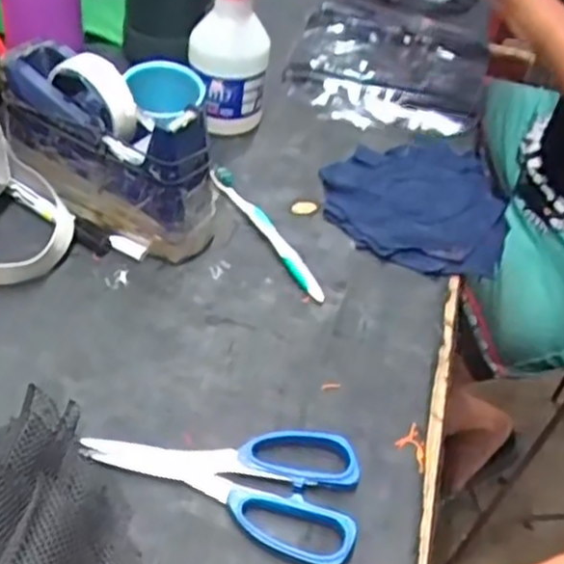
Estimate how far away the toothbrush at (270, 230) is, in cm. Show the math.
Edges: (213, 168), (324, 300)
Physical span across the line of sight ≈ 14.7 cm
Span in pixels = √((324 - 213)² + (300 - 168)²) = 172 px
Focal length ≈ 710 px
Depth = focal length · physical span / span in pixels = 710 · 14.7 / 172 = 60.7 cm
